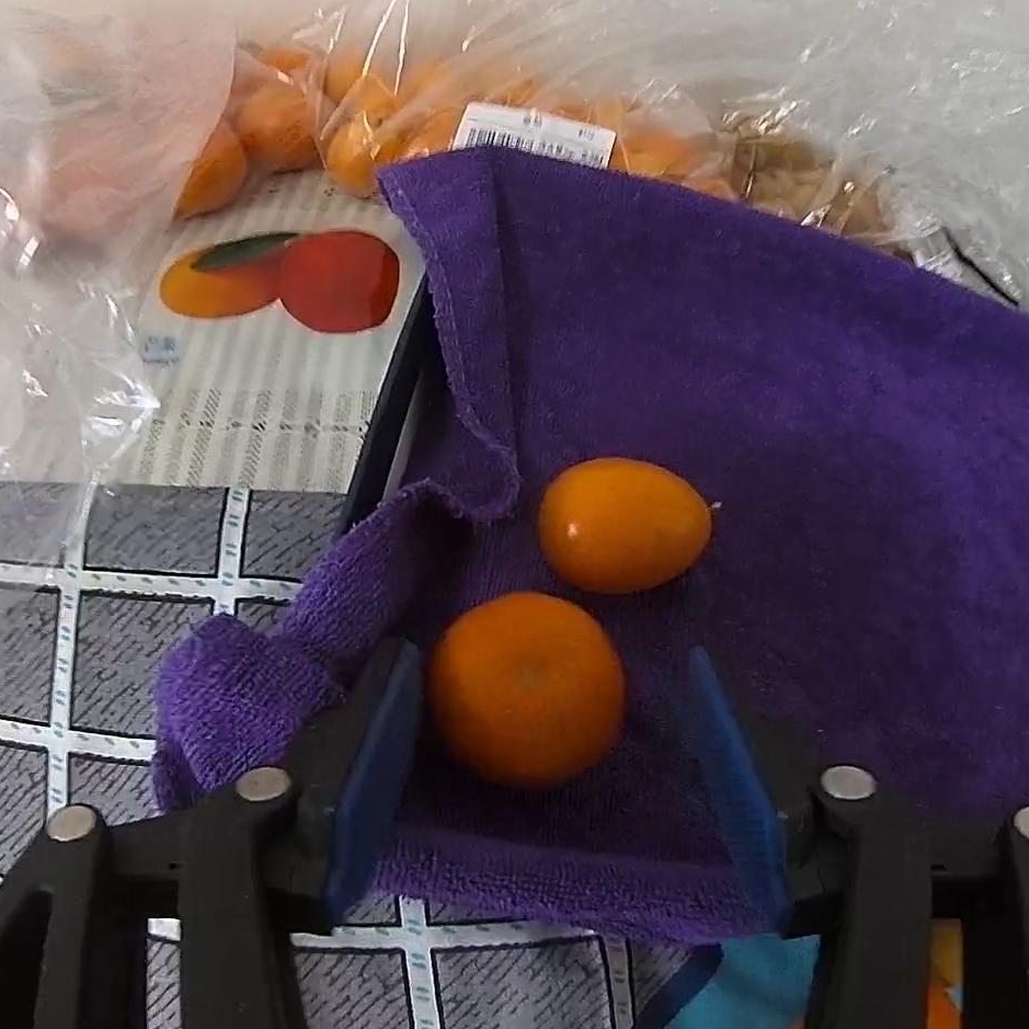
Q1. Relative to the purple towel @ 838,424, is the camera's pointing error a leftward one? Return JSON.
A1. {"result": "yes"}

Q2. If the two vertical halves of the frame changed places, would the part of the purple towel @ 838,424 be found to the left of the centre line? Return JSON.
A2. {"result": "yes"}

